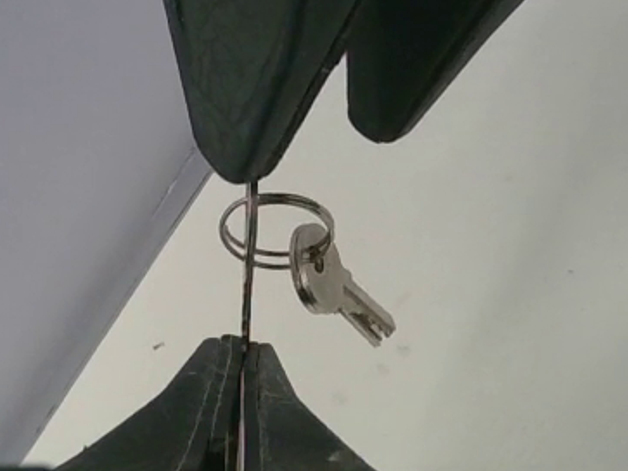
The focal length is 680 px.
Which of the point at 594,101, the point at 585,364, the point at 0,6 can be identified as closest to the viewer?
the point at 585,364

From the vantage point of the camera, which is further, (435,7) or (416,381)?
(416,381)

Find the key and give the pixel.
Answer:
(248, 286)

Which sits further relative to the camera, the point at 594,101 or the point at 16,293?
the point at 16,293

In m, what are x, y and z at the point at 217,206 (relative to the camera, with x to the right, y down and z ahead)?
(-0.078, -0.022, 0.539)

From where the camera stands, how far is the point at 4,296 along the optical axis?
0.530m

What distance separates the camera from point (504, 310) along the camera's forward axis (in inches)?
13.63

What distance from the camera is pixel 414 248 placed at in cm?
40.0

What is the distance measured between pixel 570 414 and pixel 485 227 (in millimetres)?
114

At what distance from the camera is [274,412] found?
0.097 metres

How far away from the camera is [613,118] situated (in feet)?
1.187

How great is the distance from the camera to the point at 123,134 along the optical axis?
55.3 cm

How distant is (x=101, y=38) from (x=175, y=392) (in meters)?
0.471

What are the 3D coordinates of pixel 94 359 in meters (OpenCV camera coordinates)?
(-0.183, 0.103, 0.547)

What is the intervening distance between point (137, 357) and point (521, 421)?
305 millimetres

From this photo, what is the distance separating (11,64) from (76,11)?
0.064 m

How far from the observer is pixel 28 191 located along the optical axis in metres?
0.518

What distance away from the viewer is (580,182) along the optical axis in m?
0.355
